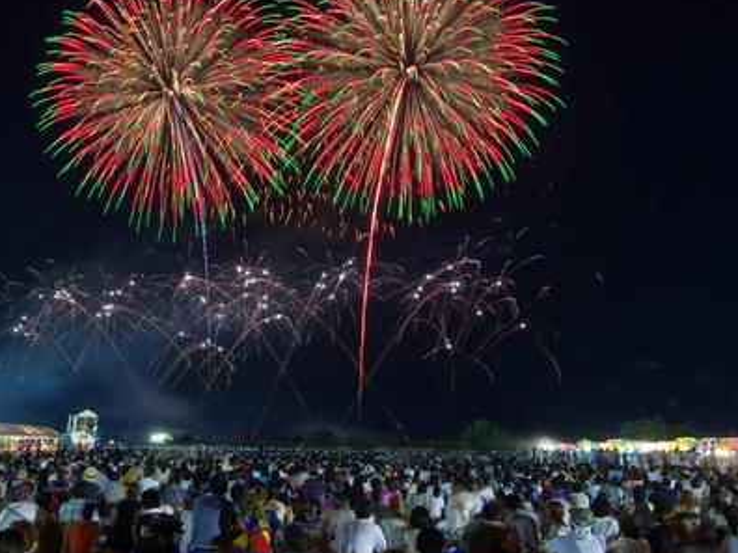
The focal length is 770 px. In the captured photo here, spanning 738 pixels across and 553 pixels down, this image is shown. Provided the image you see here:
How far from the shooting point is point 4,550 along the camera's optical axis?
457 cm

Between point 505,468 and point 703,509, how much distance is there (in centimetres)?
1636

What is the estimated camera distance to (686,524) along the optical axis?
10777 mm

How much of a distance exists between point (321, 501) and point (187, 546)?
5.78 metres

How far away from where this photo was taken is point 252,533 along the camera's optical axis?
10.5 m

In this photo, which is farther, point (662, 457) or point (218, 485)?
point (662, 457)

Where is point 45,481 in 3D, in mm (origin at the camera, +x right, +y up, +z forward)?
(-7331, -4649, 16816)

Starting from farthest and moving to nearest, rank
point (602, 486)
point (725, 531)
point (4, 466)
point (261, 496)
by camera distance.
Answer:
point (4, 466) > point (602, 486) > point (261, 496) > point (725, 531)

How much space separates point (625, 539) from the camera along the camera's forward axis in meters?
9.73

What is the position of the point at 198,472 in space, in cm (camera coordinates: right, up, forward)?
(-455, -521, 2005)

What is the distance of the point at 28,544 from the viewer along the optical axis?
253 inches

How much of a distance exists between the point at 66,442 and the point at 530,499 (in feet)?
195

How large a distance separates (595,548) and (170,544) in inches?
206

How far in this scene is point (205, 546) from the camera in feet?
33.5

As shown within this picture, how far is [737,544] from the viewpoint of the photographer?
28.4 ft

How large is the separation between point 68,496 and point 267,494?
12.5 ft

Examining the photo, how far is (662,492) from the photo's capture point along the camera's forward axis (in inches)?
623

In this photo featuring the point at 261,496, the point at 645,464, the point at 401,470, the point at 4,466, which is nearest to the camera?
the point at 261,496

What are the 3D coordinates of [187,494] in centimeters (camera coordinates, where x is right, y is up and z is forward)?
(-359, -431, 1484)

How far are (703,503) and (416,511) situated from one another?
31.7ft

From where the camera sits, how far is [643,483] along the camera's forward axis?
21.3 m

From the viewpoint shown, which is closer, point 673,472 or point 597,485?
point 597,485

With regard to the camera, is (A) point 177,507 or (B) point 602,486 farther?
(B) point 602,486
